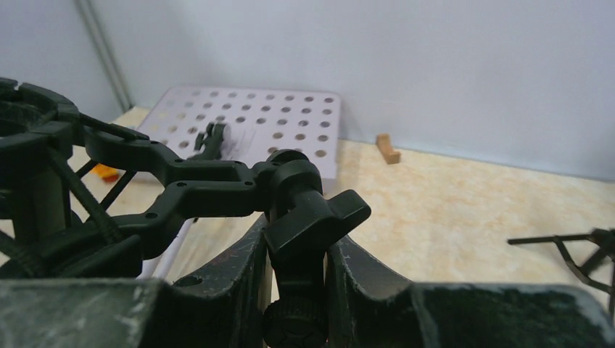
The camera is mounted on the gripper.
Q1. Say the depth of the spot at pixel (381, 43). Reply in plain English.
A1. That's 23.6 inches.

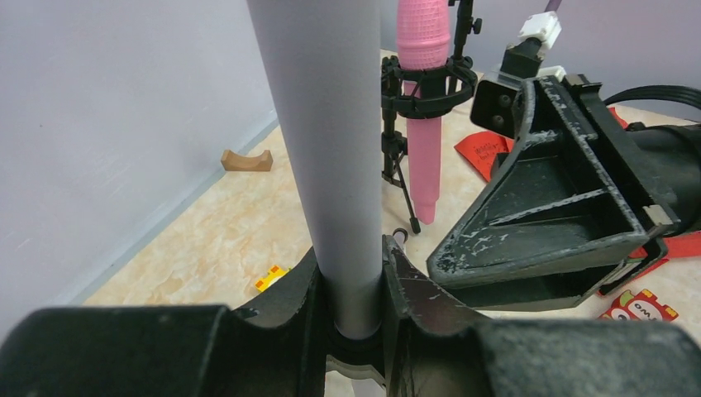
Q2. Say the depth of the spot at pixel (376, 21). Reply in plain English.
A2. That's 2.2 inches.

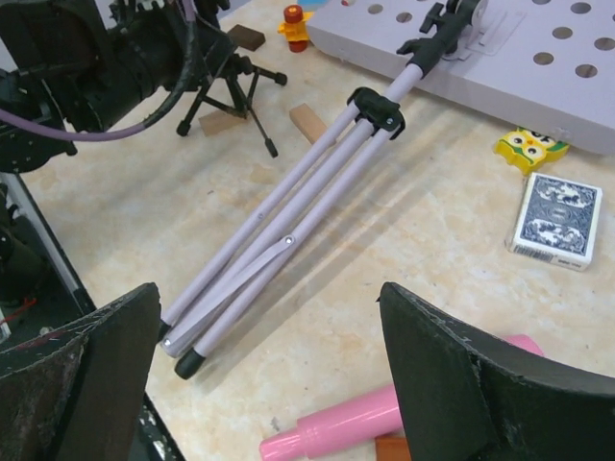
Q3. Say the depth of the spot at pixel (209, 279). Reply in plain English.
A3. That's 14.9 inches.

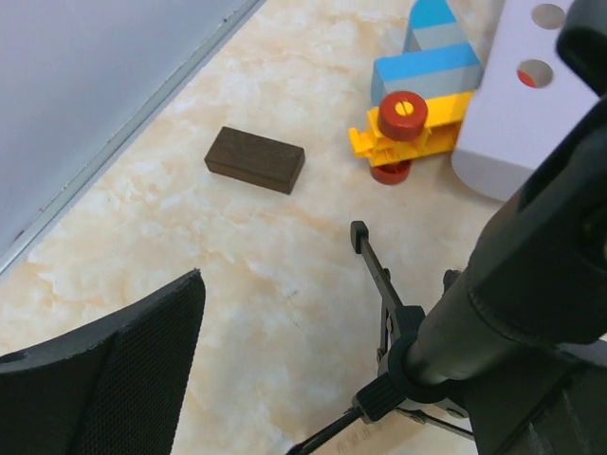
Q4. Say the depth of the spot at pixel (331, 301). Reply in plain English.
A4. That's 9.4 inches.

